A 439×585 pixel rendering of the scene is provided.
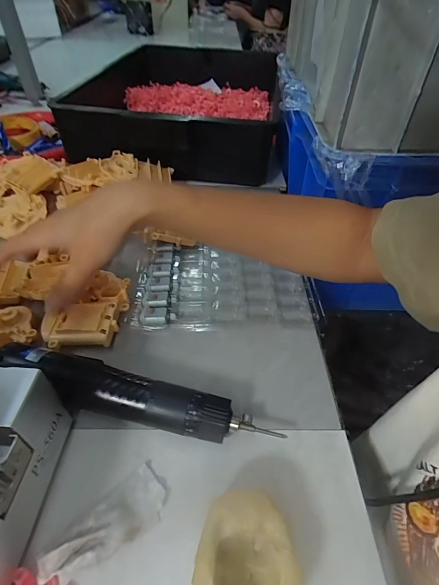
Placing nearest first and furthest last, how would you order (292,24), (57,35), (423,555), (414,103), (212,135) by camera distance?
(423,555)
(414,103)
(212,135)
(292,24)
(57,35)

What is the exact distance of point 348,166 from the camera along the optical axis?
31.4 cm

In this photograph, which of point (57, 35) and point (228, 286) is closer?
point (228, 286)

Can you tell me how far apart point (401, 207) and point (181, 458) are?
25.9cm

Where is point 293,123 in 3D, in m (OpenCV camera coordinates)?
(0.102, -0.233, 0.460)

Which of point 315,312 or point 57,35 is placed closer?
point 315,312

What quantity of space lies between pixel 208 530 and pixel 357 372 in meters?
0.473

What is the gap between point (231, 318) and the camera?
35.2 centimetres

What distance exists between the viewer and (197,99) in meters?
0.814

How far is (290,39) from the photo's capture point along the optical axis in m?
0.582

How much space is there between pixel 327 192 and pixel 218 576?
33.5 cm

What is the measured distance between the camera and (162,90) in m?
0.839

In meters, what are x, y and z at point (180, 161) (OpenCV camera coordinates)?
(-0.061, -0.206, 0.523)

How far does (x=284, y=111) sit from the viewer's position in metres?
0.463

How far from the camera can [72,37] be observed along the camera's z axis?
172.6cm

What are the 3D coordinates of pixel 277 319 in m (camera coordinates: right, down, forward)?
(0.061, 0.029, 0.353)

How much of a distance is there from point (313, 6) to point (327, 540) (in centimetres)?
59.8

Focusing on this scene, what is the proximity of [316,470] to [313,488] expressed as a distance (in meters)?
0.012

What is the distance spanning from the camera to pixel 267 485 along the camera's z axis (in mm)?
243

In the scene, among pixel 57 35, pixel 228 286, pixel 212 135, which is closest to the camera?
pixel 228 286

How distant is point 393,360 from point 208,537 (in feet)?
1.492

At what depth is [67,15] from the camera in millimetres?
1794
